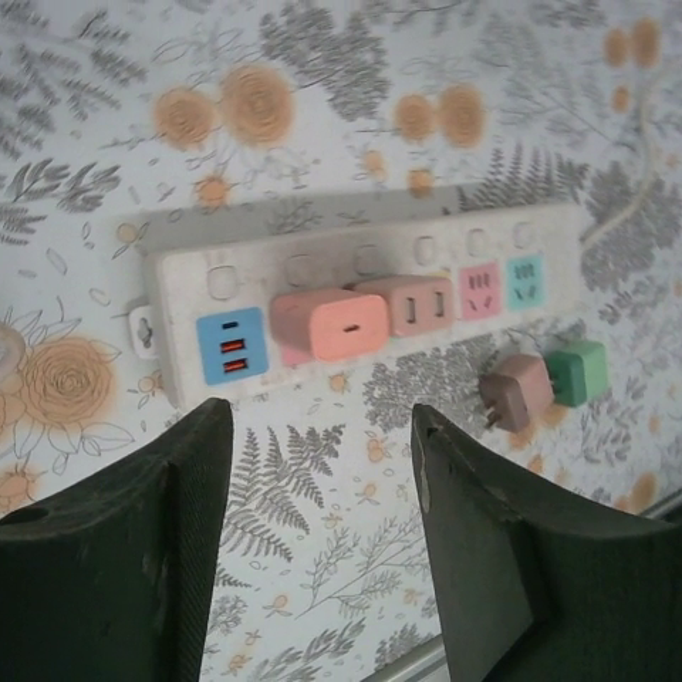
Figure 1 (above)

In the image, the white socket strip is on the right.
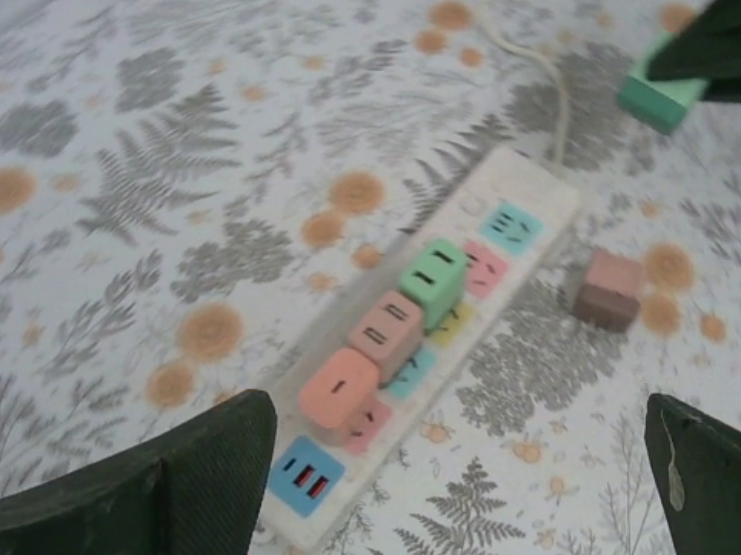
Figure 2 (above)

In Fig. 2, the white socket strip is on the right.
